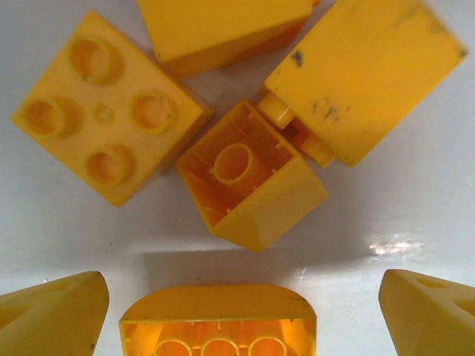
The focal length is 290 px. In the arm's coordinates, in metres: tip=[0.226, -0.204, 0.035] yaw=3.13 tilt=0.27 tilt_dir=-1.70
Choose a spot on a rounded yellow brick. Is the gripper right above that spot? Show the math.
Rounded yellow brick: at (219, 319)
Where the gripper would land: (240, 257)
Error right in the image ≈ -0.008 m
Error up in the image ≈ -0.011 m
Image right, in the arm's axes = (cos(yaw), sin(yaw)) = (cos(3.13), sin(3.13)) = (-1.000, 0.012)
Image up, in the arm's axes = (-sin(yaw), cos(yaw)) = (-0.012, -1.000)
Move = error right × image right + error up × image up = -0.008 × (-1.000, 0.012) + (-0.011) × (-0.012, -1.000) = (0.008, 0.011) m
Goal = tip + move = (0.226, -0.204) + (0.008, 0.011) = (0.234, -0.193) m
Distance to move = √(0.008² + 0.011²) = 0.014 m
Lined up (within 0.02 m)? 0.014 < 0.02, so yes
